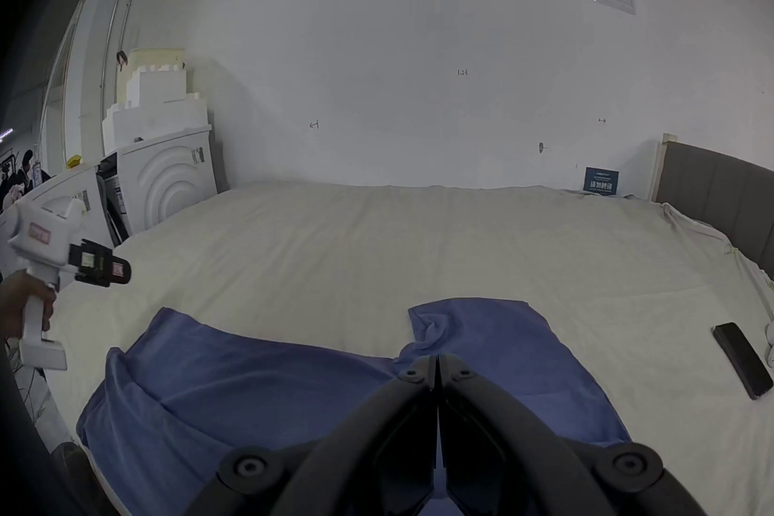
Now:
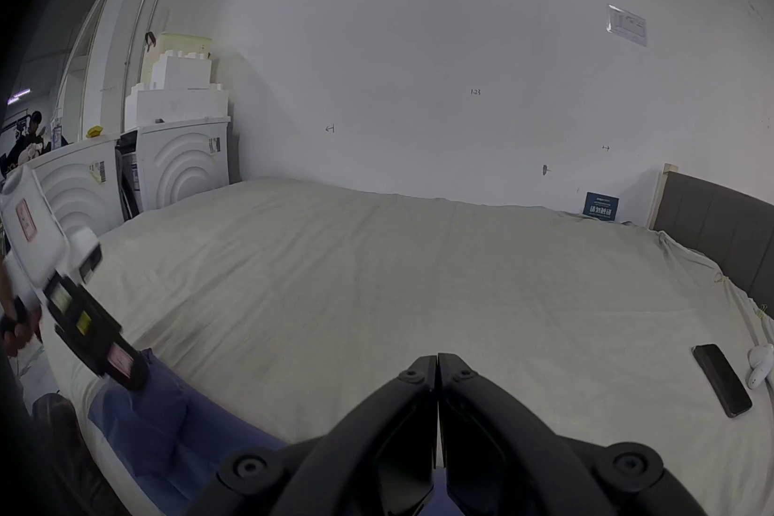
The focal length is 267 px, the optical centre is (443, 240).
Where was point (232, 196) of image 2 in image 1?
[219, 207]
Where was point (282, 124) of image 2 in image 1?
[265, 126]
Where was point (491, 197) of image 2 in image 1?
[487, 180]
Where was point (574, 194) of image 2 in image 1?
[573, 171]
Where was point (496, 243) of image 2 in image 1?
[499, 230]
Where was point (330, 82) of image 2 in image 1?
[310, 77]
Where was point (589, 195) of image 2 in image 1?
[588, 170]
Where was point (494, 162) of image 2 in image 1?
[488, 144]
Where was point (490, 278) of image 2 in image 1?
[497, 269]
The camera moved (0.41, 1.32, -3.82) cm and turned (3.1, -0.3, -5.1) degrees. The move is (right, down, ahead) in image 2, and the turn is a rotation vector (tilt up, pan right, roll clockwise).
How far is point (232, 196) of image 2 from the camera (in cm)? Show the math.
In image 1: (219, 207)
Lens distortion: too large to triangulate
Estimated depth ≈ 81.9 cm
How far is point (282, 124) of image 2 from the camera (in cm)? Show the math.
In image 1: (265, 126)
Lens distortion: too large to triangulate
Estimated depth ≈ 111.5 cm
